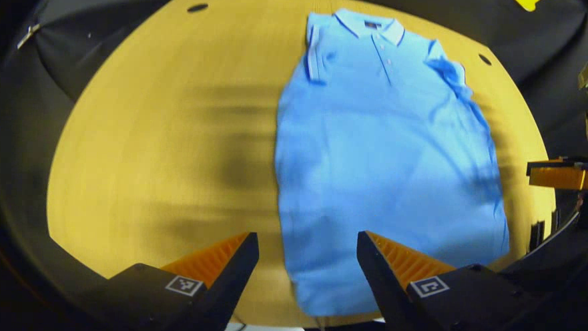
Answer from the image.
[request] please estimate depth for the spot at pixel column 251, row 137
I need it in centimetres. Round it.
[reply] Roughly 24cm from the viewpoint.
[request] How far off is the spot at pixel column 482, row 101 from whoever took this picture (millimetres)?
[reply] Roughly 305mm.
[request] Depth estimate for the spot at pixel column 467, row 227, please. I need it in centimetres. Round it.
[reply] Somewhere near 20cm.
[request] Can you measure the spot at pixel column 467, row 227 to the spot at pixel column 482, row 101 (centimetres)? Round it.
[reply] It's about 32cm.
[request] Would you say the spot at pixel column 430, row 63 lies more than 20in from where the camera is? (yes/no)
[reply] no
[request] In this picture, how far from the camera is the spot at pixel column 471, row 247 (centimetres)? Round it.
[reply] It's 19cm away.
